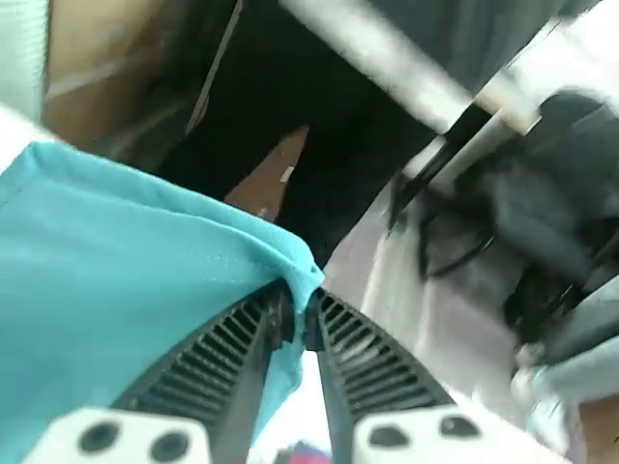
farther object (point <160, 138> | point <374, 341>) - Point <160, 138>.
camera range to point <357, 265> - 1.55 metres.
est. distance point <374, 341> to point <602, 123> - 1.99 metres.
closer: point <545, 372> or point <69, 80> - Point <69, 80>.
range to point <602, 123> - 1.71 metres.
